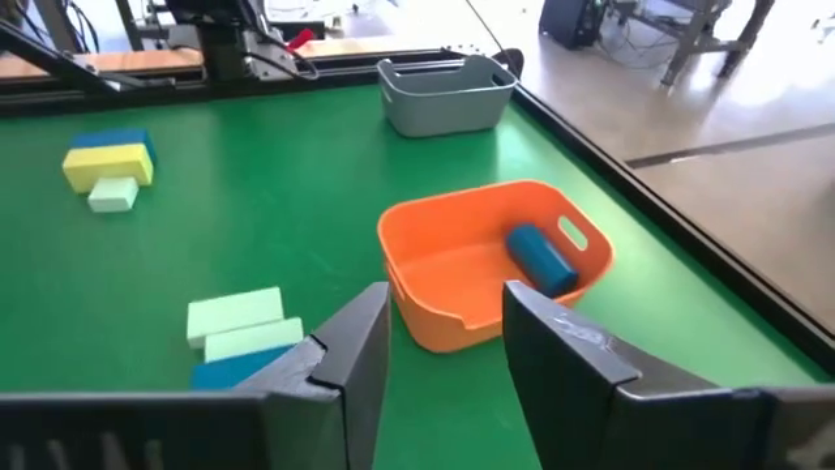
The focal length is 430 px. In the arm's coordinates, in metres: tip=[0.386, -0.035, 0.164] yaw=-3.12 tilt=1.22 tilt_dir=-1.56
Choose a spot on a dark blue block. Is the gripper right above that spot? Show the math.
Dark blue block: at (543, 265)
Going straight down, the gripper lands: below the picture
Error right in the picture ≈ 0.091 m
Error up in the picture ≈ 0.154 m
Picture right, in the arm's axes = (cos(yaw), sin(yaw)) = (cos(-3.12), sin(-3.12)) = (-1.000, -0.022)
Picture up, in the arm's axes = (-sin(yaw), cos(yaw)) = (0.022, -1.000)
Move = error right * picture right + error up * picture up = 0.091 * (-1.000, -0.022) + 0.154 * (0.022, -1.000) = (-0.088, -0.156) m
Goal = tip + move = (0.386, -0.035) + (-0.088, -0.156) = (0.298, -0.191) m
Length of the move = sqrt((-0.088)^2 + (-0.156)^2) = 0.179 m
Lined up (within 0.02 m)? 0.179 >= 0.02, so no
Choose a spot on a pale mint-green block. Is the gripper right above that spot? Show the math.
Pale mint-green block: at (248, 308)
Going straight down, the gripper lands: below the picture
Error right in the picture ≈ -0.118 m
Error up in the picture ≈ 0.114 m
Picture right, in the arm's axes = (cos(yaw), sin(yaw)) = (cos(-3.12), sin(-3.12)) = (-1.000, -0.022)
Picture up, in the arm's axes = (-sin(yaw), cos(yaw)) = (0.022, -1.000)
Move = error right * picture right + error up * picture up = -0.118 * (-1.000, -0.022) + 0.114 * (0.022, -1.000) = (0.121, -0.111) m
Goal = tip + move = (0.386, -0.035) + (0.121, -0.111) = (0.507, -0.146) m
Length of the move = sqrt(0.121^2 + (-0.111)^2) = 0.164 m
Lined up (within 0.02 m)? 0.164 >= 0.02, so no
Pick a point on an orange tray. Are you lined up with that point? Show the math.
Orange tray: at (441, 233)
Going straight down, the gripper lands: below the picture
Error right in the picture ≈ 0.016 m
Error up in the picture ≈ 0.185 m
Picture right, in the arm's axes = (cos(yaw), sin(yaw)) = (cos(-3.12), sin(-3.12)) = (-1.000, -0.022)
Picture up, in the arm's axes = (-sin(yaw), cos(yaw)) = (0.022, -1.000)
Move = error right * picture right + error up * picture up = 0.016 * (-1.000, -0.022) + 0.185 * (0.022, -1.000) = (-0.012, -0.185) m
Goal = tip + move = (0.386, -0.035) + (-0.012, -0.185) = (0.374, -0.220) m
Length of the move = sqrt((-0.012)^2 + (-0.185)^2) = 0.185 m
Lined up (within 0.02 m)? 0.185 >= 0.02, so no
